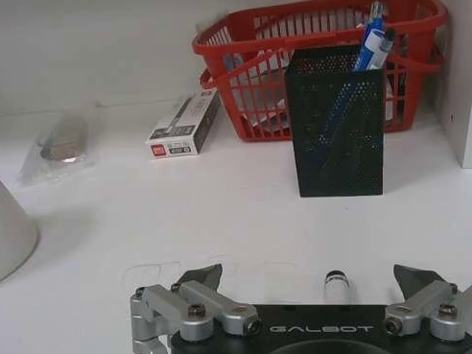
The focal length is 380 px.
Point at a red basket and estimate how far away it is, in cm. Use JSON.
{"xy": [323, 41], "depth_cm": 32.8}
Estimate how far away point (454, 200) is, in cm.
30.2
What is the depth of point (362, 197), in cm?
32.2
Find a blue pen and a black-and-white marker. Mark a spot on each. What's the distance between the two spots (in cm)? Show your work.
Blue pen: pixel (374, 41), depth ≈ 25.8 cm
Black-and-white marker: pixel (336, 286), depth ≈ 23.2 cm
Gap across the image ≈ 16.4 cm
Depth gap = 25.8 - 23.2 = 2.6 cm
Straight-line distance = sqrt(gap across the image^2 + depth gap^2) = sqrt(16.4^2 + 2.6^2) = 16.6 cm
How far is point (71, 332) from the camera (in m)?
0.246
